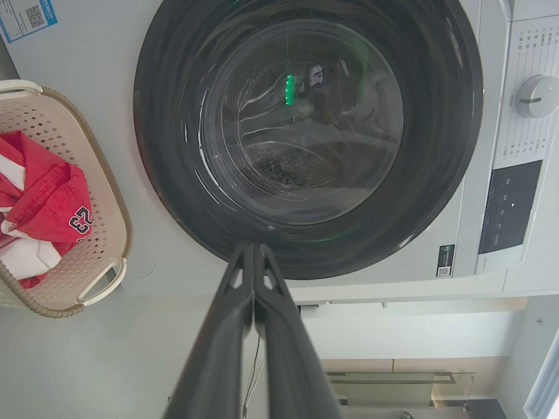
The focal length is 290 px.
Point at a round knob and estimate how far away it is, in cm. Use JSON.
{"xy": [543, 89], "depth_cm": 35.4}
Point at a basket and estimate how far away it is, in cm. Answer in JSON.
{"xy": [7, 105], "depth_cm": 34.1}
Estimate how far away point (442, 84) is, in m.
0.347
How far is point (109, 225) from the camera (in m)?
0.509
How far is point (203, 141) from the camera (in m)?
0.471
